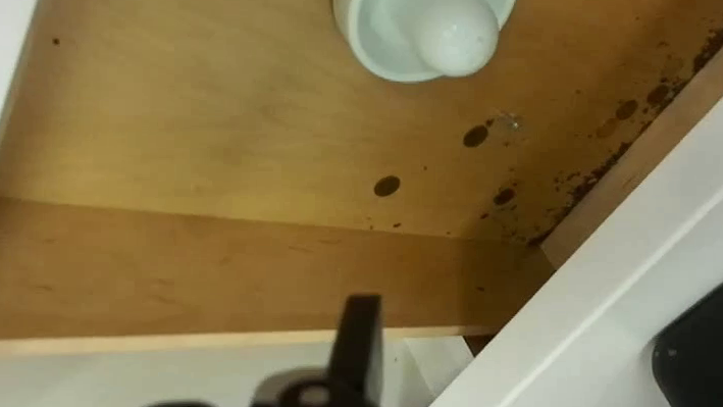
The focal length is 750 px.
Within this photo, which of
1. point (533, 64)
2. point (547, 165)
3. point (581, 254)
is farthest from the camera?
point (547, 165)

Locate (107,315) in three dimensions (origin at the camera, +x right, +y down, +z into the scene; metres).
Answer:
(-0.126, 0.057, 0.389)

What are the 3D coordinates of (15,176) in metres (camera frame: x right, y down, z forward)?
(-0.175, -0.013, 0.404)

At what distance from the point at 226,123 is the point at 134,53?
69 millimetres

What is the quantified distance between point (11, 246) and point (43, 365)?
0.09 m

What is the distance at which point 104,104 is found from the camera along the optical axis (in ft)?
1.29

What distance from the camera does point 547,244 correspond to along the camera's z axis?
669mm

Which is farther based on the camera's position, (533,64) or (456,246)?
(456,246)

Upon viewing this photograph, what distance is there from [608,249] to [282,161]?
20.2cm

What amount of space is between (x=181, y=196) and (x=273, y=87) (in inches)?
3.58

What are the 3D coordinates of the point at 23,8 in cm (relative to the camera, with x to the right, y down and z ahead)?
(-8.8, -5.1, 21.1)

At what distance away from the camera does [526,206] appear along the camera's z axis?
615 mm

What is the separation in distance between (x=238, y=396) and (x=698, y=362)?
0.997 feet

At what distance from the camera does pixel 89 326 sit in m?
0.38

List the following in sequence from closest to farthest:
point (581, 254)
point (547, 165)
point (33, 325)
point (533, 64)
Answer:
point (33, 325) < point (581, 254) < point (533, 64) < point (547, 165)

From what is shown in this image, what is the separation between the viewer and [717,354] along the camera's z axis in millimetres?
452

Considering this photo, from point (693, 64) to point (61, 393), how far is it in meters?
0.49

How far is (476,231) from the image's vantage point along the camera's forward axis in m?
0.61

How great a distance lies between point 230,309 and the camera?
434 mm

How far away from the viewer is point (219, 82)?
40.8 centimetres

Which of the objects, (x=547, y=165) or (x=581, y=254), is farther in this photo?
(x=547, y=165)

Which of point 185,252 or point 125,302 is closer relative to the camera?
point 125,302

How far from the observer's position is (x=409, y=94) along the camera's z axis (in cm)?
46.7
